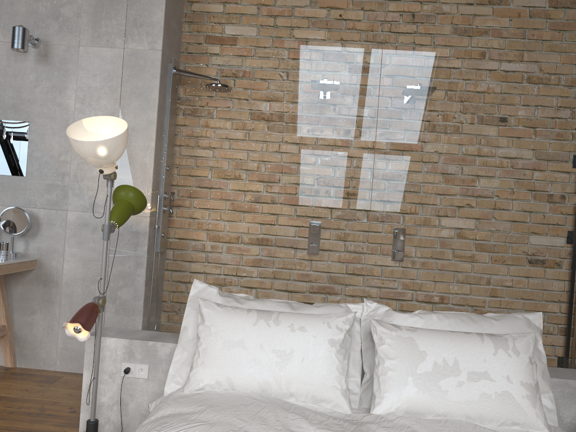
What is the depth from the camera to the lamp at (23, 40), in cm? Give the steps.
Opposite edges: (11, 41), (40, 41)
Real span across the view ≈ 19.5 cm
Span in pixels = 40 − 11 = 29 px
Focal length ≈ 500 px
Distance from the camera = focal length × real span ÷ span in pixels = 500 × 19.5 ÷ 29 = 336.2 cm
